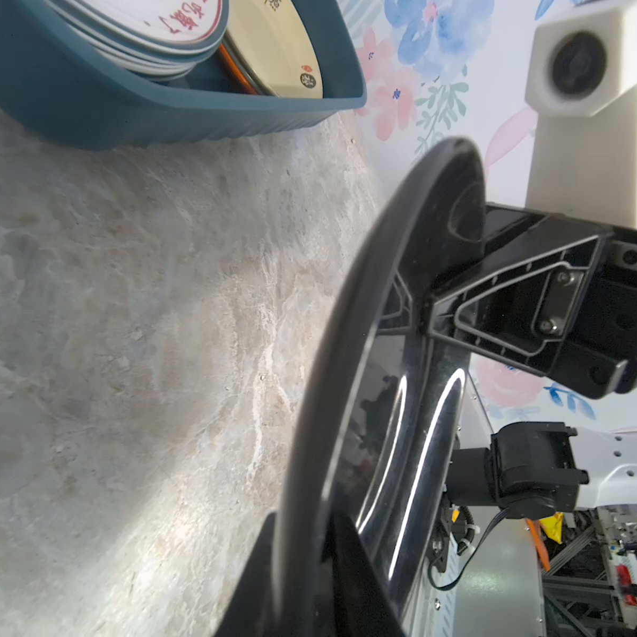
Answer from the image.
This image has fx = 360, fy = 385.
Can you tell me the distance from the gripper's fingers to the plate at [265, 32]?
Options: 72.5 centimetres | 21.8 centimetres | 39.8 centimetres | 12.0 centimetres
39.8 centimetres
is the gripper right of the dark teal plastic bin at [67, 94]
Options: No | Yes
Yes
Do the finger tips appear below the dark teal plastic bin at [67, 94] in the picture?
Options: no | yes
yes
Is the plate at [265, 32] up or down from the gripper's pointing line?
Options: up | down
up
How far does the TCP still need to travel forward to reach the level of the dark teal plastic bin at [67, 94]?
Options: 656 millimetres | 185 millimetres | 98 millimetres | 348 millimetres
98 millimetres
